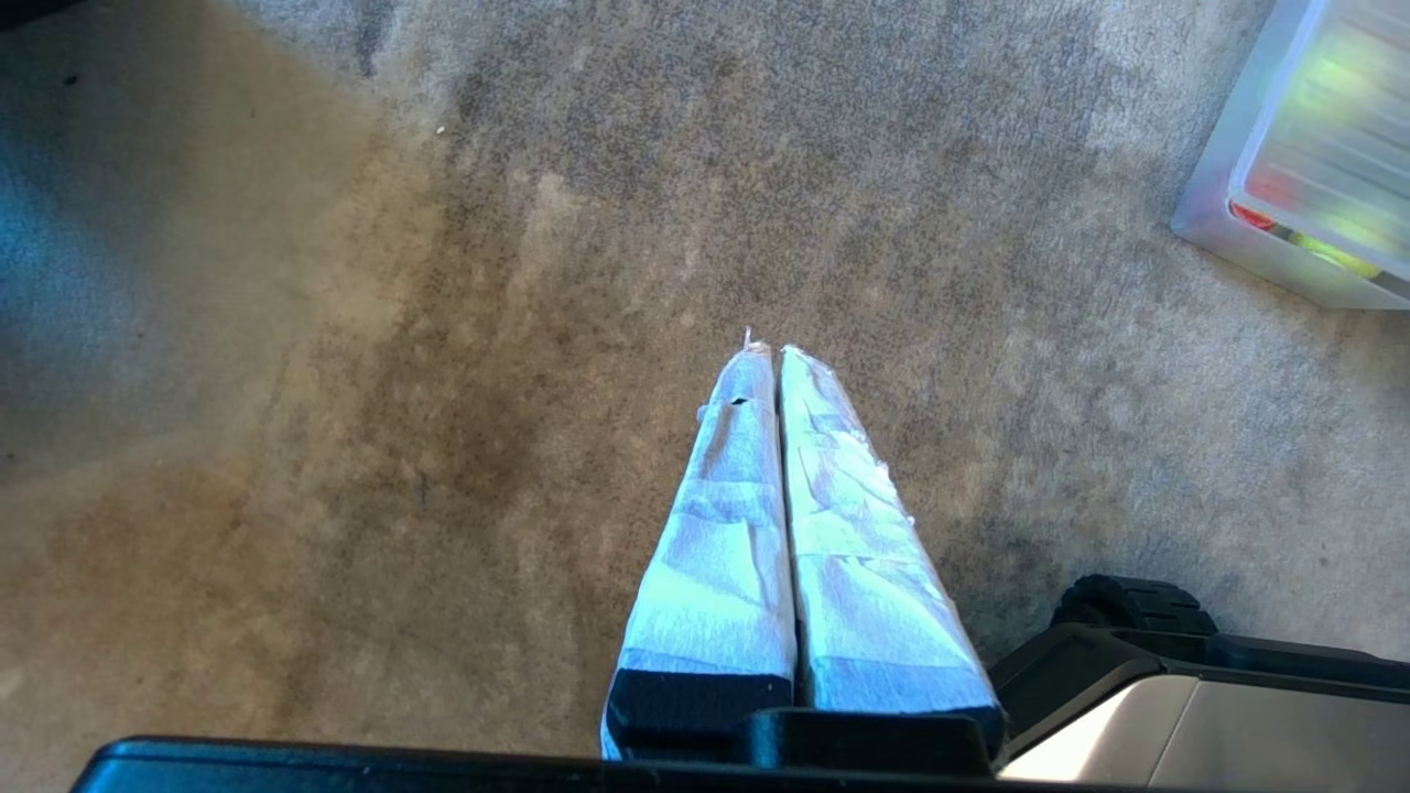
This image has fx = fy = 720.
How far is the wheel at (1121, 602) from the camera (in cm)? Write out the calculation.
True span ≈ 10.2 cm
Edges: (1062, 598), (1202, 609)
Span in pixels = √((1202 − 1062)² + (609 − 598)²) = 140 px
Depth = focal length × true span ÷ span in pixels = 720 × 10.2 ÷ 140 = 52.5 cm
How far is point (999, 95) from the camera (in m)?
0.572
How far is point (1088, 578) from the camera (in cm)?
55.2
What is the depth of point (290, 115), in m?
0.561
